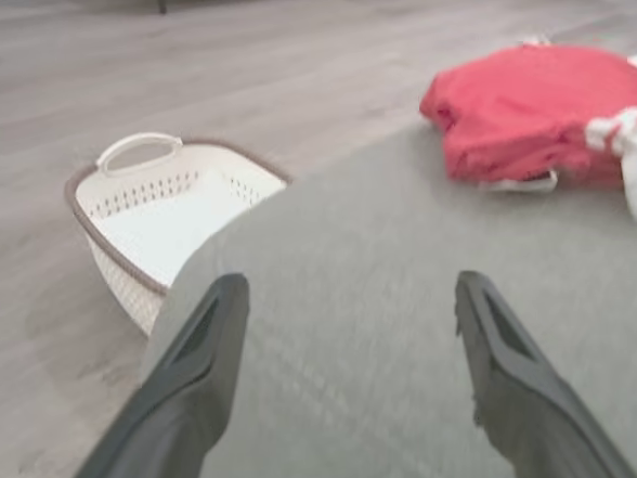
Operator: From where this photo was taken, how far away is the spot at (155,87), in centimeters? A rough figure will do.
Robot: 125cm
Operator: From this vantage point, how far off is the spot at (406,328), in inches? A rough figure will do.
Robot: 8in
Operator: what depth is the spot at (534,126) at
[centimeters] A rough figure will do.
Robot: 26cm
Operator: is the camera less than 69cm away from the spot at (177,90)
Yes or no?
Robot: no
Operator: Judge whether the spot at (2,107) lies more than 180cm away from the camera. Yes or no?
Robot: no
